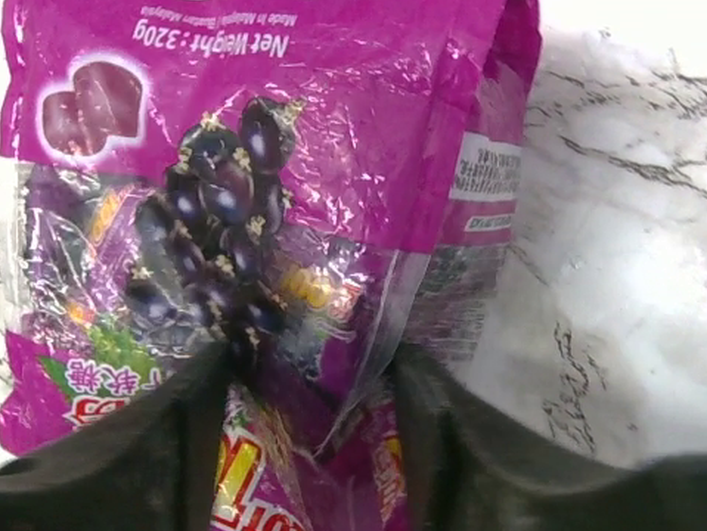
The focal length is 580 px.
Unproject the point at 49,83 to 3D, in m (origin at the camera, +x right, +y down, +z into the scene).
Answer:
(-0.074, -0.044, 0.140)

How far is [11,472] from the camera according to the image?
0.07m

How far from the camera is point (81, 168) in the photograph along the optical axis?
0.465ft

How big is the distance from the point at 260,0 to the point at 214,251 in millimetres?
54

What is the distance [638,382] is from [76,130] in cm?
16.0

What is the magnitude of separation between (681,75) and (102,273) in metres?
0.15

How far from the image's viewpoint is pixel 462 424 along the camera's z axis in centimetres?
9.0

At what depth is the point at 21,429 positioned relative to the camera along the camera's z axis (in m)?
0.17

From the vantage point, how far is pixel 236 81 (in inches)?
4.77

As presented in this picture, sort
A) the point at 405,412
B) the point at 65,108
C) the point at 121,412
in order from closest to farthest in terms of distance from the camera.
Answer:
1. the point at 121,412
2. the point at 405,412
3. the point at 65,108

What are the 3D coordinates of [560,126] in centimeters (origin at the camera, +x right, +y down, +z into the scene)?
(5.6, -3.8, 16.1)

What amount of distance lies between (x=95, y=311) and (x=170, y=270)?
28mm

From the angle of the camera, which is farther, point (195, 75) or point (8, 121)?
point (8, 121)

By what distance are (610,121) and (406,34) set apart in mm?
75

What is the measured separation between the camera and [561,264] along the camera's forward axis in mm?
164

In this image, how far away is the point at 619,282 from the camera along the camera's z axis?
6.25 inches

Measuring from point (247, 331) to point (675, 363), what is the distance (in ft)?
0.37

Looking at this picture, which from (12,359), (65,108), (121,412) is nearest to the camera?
(121,412)

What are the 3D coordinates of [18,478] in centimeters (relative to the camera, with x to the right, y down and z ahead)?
(-3.8, 2.4, 6.4)

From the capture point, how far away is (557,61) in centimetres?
16.0

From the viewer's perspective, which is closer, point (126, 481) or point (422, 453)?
point (126, 481)

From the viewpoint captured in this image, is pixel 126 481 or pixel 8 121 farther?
pixel 8 121

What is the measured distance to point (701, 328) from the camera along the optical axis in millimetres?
152
